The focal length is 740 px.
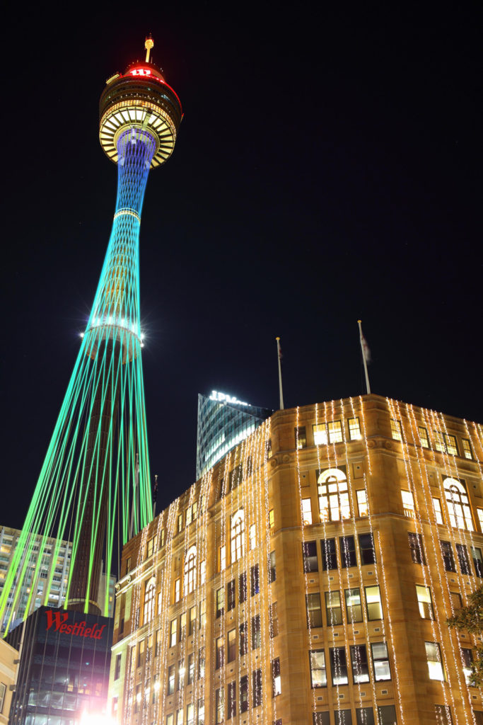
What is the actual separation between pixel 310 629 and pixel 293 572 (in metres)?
4.78

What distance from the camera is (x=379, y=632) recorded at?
186 ft

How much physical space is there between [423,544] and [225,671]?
21.7 metres

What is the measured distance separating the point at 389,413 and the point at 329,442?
6.20m

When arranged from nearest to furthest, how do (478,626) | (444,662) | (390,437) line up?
(478,626) → (444,662) → (390,437)

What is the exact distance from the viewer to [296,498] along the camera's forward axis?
6544 centimetres

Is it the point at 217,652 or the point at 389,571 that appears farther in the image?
the point at 217,652

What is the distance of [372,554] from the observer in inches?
2382

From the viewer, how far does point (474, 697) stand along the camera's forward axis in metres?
55.2

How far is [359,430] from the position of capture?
67.3m

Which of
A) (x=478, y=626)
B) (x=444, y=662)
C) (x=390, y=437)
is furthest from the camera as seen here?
(x=390, y=437)

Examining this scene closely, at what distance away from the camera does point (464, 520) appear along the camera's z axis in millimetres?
66062

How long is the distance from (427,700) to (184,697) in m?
27.9

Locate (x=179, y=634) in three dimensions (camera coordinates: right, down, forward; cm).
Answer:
(-650, 2832, 7694)

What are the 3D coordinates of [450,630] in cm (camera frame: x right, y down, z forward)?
(1639, 2102, 5788)

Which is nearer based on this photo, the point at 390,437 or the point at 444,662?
the point at 444,662

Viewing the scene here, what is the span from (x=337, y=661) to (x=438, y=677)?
7.54m

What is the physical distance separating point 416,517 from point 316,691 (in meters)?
16.6

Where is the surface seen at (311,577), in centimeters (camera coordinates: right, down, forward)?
(580, 1777, 6100)

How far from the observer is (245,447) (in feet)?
248

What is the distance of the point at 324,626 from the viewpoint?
2298 inches

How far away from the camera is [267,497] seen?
68.1m
